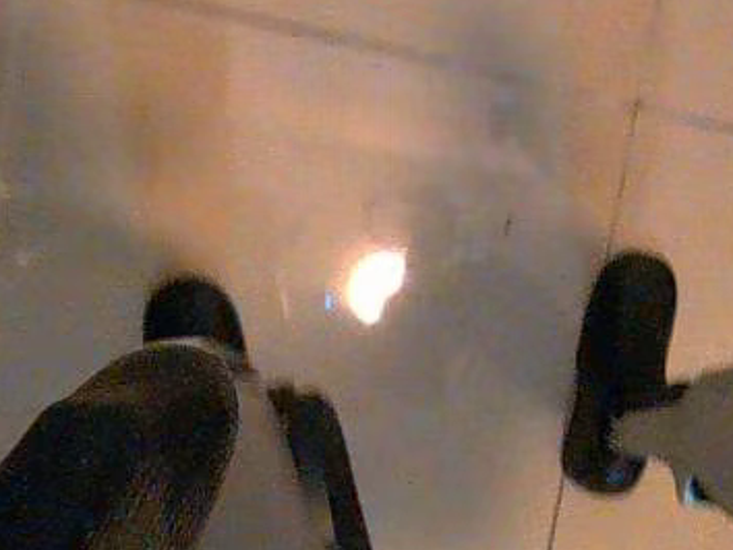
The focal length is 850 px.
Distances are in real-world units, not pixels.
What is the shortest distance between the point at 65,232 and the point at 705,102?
440mm

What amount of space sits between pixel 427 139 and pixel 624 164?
140 millimetres

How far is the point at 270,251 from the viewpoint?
58.5 centimetres

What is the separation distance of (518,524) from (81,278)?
0.36 metres

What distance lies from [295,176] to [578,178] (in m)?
0.20

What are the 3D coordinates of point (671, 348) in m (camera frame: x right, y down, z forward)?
(0.225, 0.054, 0.613)

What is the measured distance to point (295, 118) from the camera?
22.48 inches

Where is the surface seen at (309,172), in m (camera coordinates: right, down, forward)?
(-0.037, -0.068, 0.577)

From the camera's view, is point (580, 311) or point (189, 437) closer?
point (189, 437)

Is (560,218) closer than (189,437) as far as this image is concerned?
No

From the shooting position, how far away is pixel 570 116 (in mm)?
582

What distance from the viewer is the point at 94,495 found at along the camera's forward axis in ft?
0.23

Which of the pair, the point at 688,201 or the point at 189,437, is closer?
the point at 189,437

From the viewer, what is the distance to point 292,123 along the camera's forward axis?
57.1 cm

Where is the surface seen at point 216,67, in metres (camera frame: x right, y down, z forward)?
(-0.095, -0.133, 0.562)

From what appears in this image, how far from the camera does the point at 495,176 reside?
584 millimetres

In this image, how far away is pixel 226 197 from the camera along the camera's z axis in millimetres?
576

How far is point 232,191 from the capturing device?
1.890ft

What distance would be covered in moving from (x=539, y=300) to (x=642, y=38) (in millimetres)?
195

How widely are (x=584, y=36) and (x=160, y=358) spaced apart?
53.7 cm

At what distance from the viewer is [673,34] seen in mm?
580
